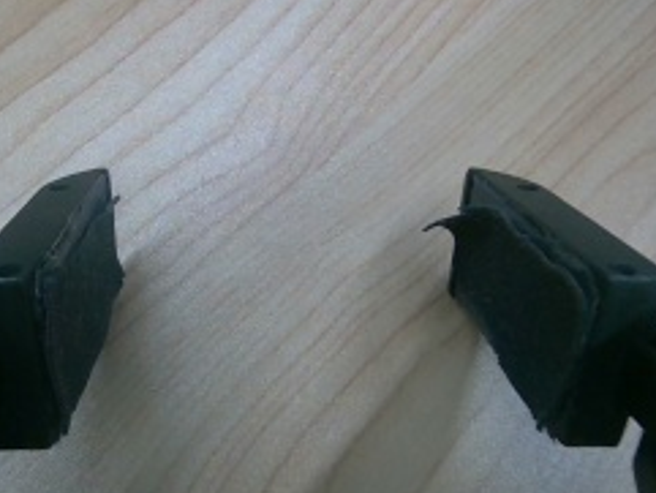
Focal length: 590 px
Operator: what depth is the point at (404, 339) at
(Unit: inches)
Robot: 4.2 in
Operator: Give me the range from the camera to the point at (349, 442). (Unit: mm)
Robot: 98 mm
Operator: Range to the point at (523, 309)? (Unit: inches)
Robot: 3.2 in
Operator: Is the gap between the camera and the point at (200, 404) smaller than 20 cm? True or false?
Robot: true
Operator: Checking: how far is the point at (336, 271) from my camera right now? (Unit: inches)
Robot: 4.3 in
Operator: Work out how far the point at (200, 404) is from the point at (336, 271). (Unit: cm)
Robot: 3.4 cm
